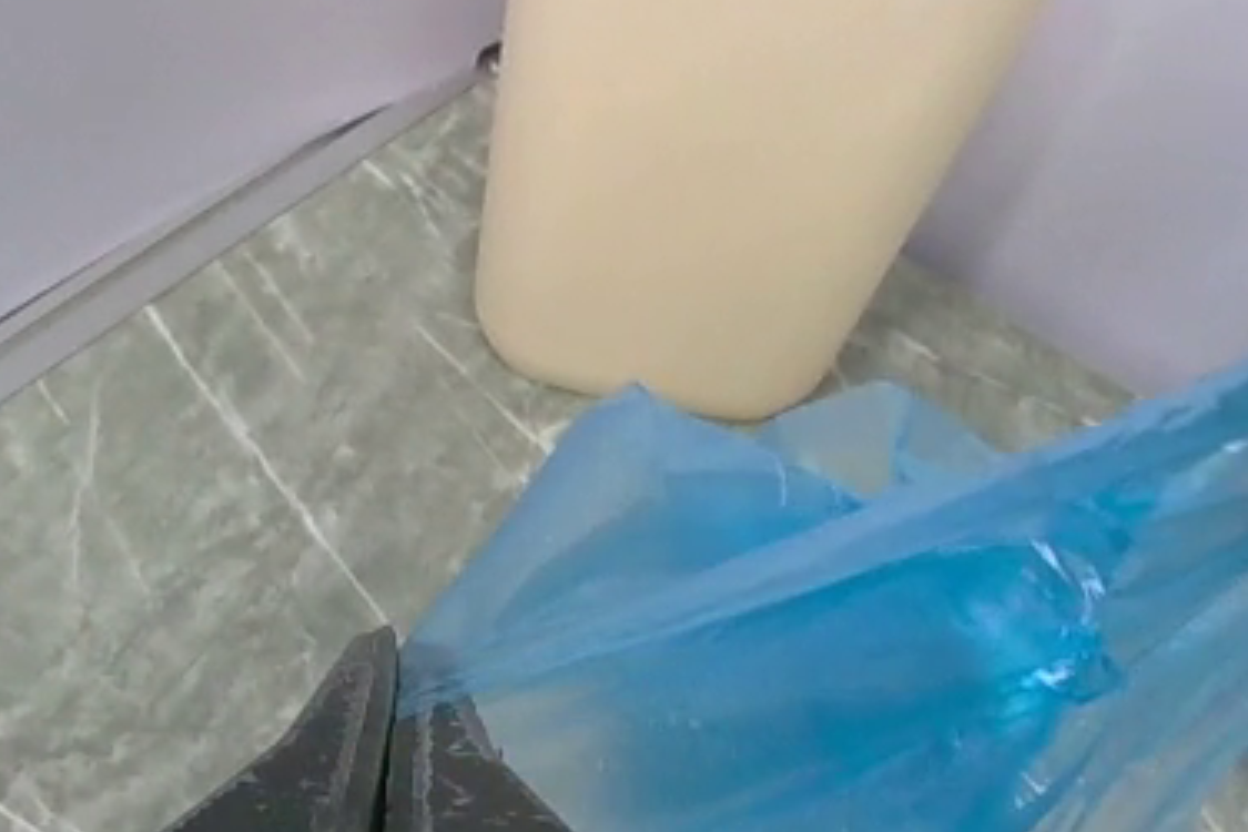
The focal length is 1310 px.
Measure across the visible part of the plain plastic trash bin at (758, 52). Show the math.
Physical size ≈ 18.5 cm
Endpoints: (506, 23), (995, 80)
Size in the image = √((995 − 506)² + (80 − 23)²) = 492 px
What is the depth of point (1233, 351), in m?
0.69
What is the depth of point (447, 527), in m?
0.59
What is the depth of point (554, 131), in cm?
52.4
